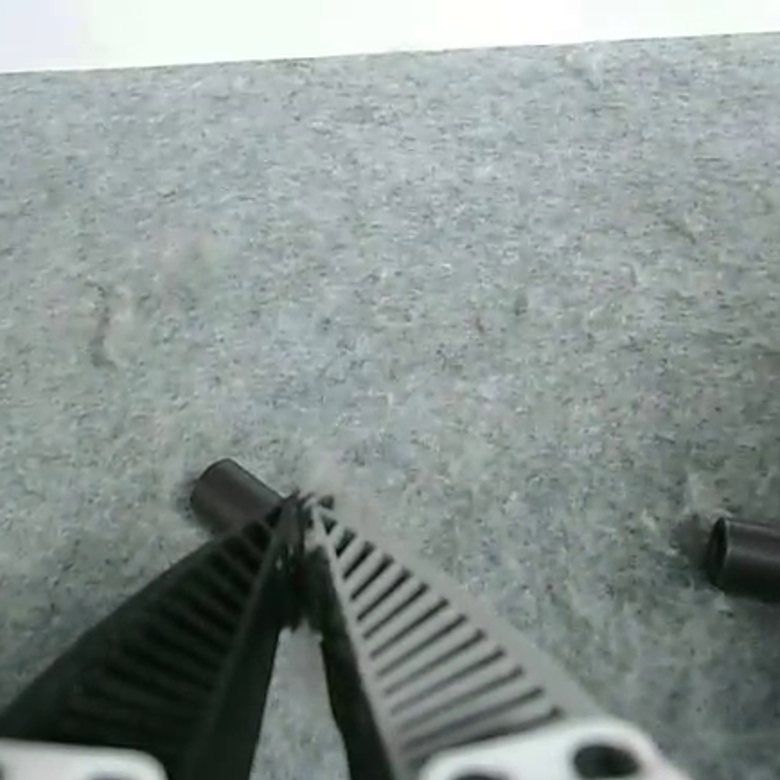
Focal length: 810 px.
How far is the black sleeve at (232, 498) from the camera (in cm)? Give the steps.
Real size ≈ 1.9 cm
Edge pixels: (204, 526), (254, 477)
Size in pixels = √((254 - 204)² + (526 - 477)²) = 70 px
Distance from the camera = focal length · real size / size in pixels = 810 · 1.9 / 70 = 22.0 cm
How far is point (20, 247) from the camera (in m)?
0.315
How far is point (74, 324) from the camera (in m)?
0.283
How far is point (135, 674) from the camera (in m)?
0.088
